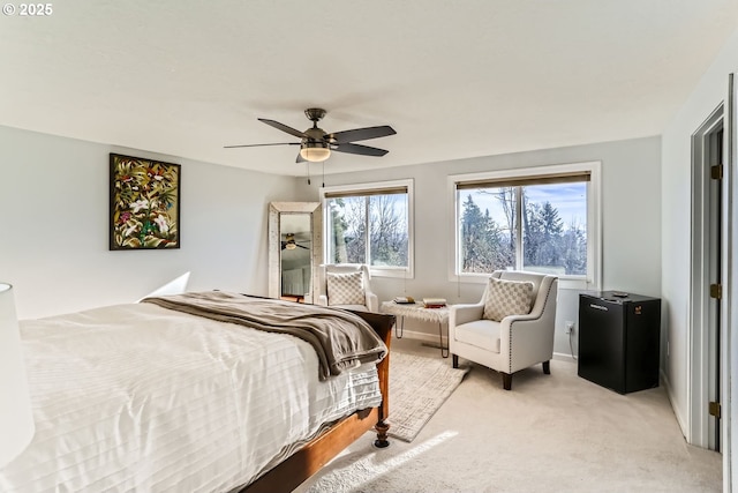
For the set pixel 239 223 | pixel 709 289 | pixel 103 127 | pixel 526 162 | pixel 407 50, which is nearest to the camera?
pixel 407 50

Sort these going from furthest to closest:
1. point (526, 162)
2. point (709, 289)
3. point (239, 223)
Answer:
point (239, 223) → point (526, 162) → point (709, 289)

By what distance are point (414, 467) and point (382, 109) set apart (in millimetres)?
2404

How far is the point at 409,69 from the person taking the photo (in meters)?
2.19

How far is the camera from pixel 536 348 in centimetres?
354

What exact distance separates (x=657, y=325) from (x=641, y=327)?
23 cm

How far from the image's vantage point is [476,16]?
166cm

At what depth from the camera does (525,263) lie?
440cm

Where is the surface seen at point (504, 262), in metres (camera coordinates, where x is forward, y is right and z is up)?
(4.51, 1.60, -0.19)

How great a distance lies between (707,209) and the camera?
242cm

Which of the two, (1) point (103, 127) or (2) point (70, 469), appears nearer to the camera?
(2) point (70, 469)

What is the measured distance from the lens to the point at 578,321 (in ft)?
12.7

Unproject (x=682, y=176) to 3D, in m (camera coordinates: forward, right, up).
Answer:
(2.80, 2.29, 0.51)

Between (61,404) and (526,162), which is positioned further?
(526,162)

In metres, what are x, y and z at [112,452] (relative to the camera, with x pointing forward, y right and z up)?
(1.16, -0.78, -0.62)

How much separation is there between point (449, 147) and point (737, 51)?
247 centimetres

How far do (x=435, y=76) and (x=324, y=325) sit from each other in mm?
1588

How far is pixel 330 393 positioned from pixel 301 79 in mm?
1807

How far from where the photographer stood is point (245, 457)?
1.49m

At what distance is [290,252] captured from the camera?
570cm

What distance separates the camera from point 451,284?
4766 mm

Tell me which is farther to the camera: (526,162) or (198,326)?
(526,162)

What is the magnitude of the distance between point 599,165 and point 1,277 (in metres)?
5.59
